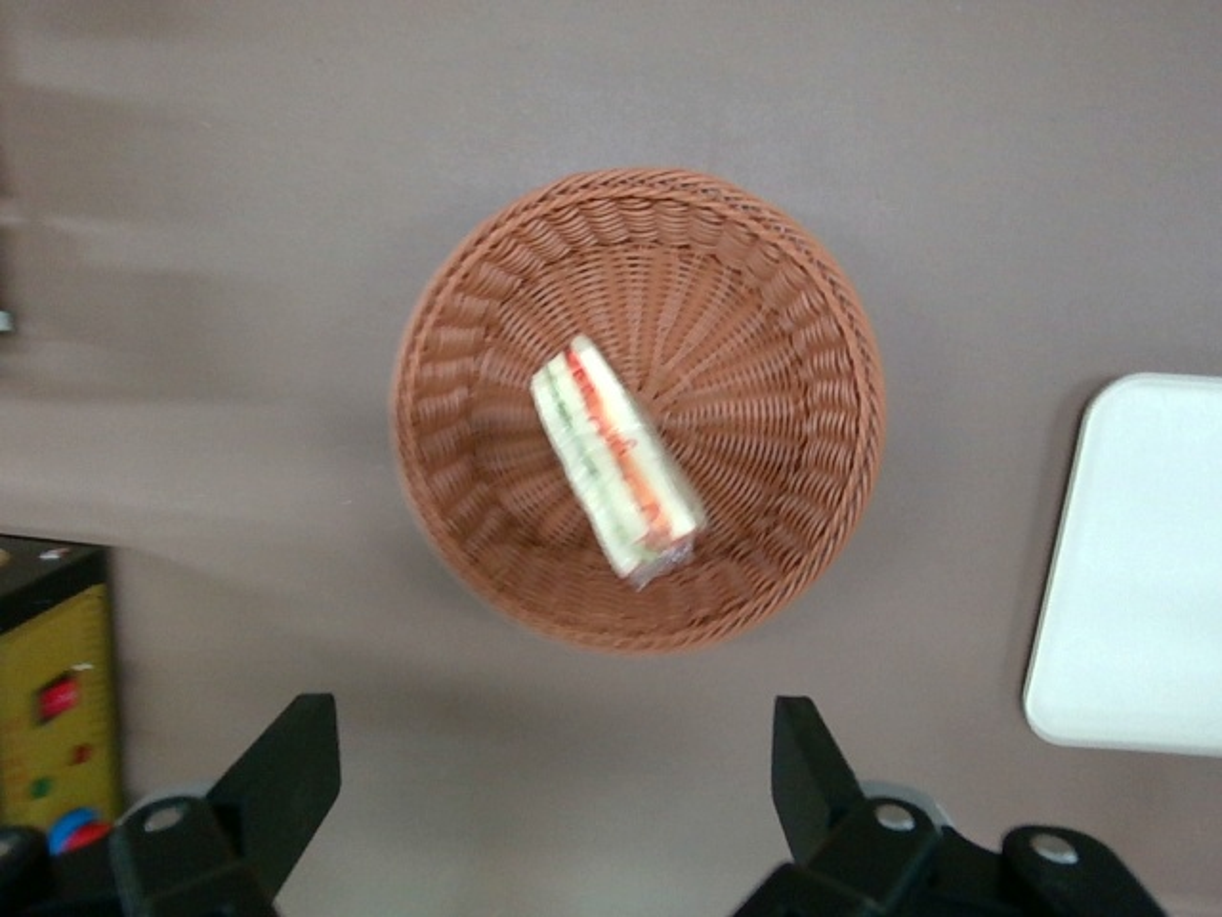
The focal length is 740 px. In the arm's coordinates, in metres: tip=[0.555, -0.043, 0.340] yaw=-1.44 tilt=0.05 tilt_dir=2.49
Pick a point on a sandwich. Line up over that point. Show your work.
Sandwich: at (615, 461)
Where the gripper would land: (607, 475)
Error right in the picture ≈ 0.004 m
Error up in the picture ≈ 0.008 m
Picture right, in the arm's axes = (cos(yaw), sin(yaw)) = (cos(-1.44), sin(-1.44)) = (0.130, -0.991)
Picture up, in the arm's axes = (-sin(yaw), cos(yaw)) = (0.991, 0.130)
Move = error right × picture right + error up × picture up = 0.004 × (0.130, -0.991) + 0.008 × (0.991, 0.130) = (0.008, -0.003) m
Target = tip + move = (0.555, -0.043) + (0.008, -0.003) = (0.563, -0.046) m
Length of the move = √(0.008² + (-0.003)²) = 0.009 m
Lined up before the move (within 0.02 m)? 0.009 < 0.02, so yes
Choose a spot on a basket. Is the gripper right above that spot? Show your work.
Basket: at (783, 383)
Where the gripper would land: (607, 475)
Error right in the picture ≈ 0.110 m
Error up in the picture ≈ 0.041 m
Picture right, in the arm's axes = (cos(yaw), sin(yaw)) = (cos(-1.44), sin(-1.44)) = (0.130, -0.991)
Picture up, in the arm's axes = (-sin(yaw), cos(yaw)) = (0.991, 0.130)
Move = error right × picture right + error up × picture up = 0.110 × (0.130, -0.991) + 0.041 × (0.991, 0.130) = (0.055, -0.104) m
Target = tip + move = (0.555, -0.043) + (0.055, -0.104) = (0.610, -0.147) m
Length of the move = √(0.055² + (-0.104)²) = 0.118 m
Lined up (within 0.02 m)? 0.118 ≥ 0.02, so no
